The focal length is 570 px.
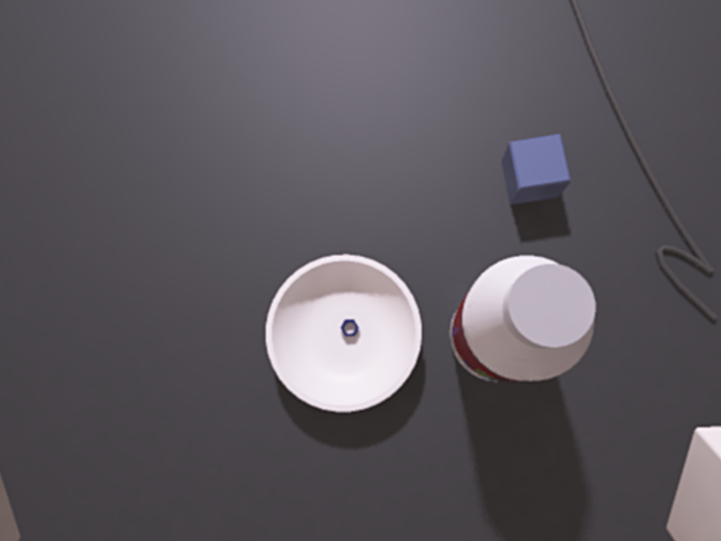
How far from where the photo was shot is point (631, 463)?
1.008ft

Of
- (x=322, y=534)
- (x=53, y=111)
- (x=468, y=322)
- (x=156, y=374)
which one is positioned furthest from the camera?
(x=53, y=111)

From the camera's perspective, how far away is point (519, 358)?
22.6cm

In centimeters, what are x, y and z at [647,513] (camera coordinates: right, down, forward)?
(15.1, 12.8, 30.2)

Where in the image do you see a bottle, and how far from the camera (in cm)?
(522, 320), 20.4 cm

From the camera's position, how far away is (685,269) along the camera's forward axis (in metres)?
0.325

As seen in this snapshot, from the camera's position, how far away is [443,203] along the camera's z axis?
34.3cm

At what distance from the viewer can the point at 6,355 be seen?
0.346 m

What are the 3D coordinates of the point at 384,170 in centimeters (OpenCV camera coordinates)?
(1.4, -6.1, 35.1)

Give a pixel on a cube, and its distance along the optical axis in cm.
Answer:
[536,168], 31.4 cm

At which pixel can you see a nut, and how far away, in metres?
(345, 323), 0.325 metres

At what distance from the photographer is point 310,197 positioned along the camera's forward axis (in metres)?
0.351

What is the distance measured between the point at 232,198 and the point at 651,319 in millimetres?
255

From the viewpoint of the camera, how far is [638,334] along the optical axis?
320mm

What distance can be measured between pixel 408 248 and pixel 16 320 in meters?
0.249

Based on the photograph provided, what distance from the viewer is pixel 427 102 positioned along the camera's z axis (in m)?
0.357

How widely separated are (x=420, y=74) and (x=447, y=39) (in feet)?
0.095

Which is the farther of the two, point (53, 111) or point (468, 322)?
point (53, 111)

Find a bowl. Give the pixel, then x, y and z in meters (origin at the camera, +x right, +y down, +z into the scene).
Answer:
(322, 342), at (-0.022, 0.042, 0.329)

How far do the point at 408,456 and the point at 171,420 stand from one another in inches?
5.50

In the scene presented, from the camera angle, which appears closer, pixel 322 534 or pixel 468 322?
pixel 468 322
